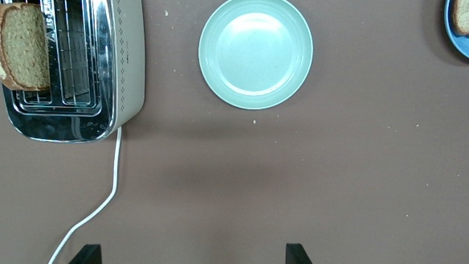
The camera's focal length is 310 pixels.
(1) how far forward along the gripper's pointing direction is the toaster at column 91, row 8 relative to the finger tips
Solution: 23.5cm
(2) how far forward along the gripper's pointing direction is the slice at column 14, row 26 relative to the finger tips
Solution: 21.4cm
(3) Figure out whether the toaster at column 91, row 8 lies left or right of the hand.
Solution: left
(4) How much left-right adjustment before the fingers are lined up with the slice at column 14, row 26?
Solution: left: 22.5cm
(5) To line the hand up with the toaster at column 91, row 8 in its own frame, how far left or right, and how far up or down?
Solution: left: 14.1cm, up: 19.4cm
